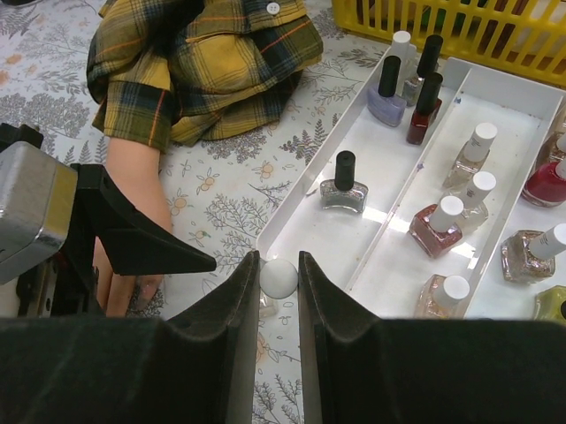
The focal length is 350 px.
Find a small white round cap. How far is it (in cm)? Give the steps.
Position in the image: (453, 291)
Edges: (443, 283), (460, 300)
Size in the image = sqrt((460 - 443)**2 + (300 - 283)**2) = 24 px
Actual size ~ 1.4 cm
Depth = focal length * actual size / size in the image = 350 * 1.4 / 24 = 20.4 cm
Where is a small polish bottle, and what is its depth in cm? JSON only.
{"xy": [340, 192], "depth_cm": 29.1}
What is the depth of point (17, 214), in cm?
11.2
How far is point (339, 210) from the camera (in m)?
0.319
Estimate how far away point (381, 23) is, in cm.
38.0
